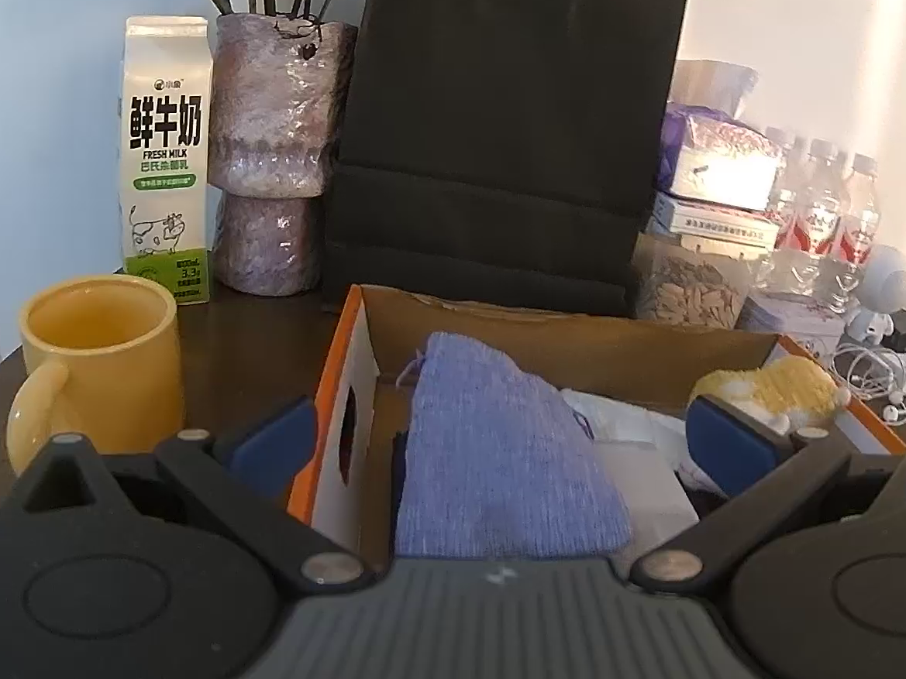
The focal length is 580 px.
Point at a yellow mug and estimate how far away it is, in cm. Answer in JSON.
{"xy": [91, 382], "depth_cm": 22.4}
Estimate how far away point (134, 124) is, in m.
0.361
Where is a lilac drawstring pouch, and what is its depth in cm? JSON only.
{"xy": [505, 476], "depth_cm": 23.7}
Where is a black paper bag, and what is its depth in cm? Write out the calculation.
Position in the image: (497, 165)
Opposite edges: (350, 84), (658, 139)
Size in pixels = sqrt((658 - 350)**2 + (139 - 84)**2) = 313 px
Physical size ~ 24.9 cm
Distance from the camera = focal length * physical size / size in pixels = 580 * 24.9 / 313 = 46.1 cm
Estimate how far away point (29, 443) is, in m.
0.182
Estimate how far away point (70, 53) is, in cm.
49.1
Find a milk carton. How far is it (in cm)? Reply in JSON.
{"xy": [165, 102], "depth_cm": 37.1}
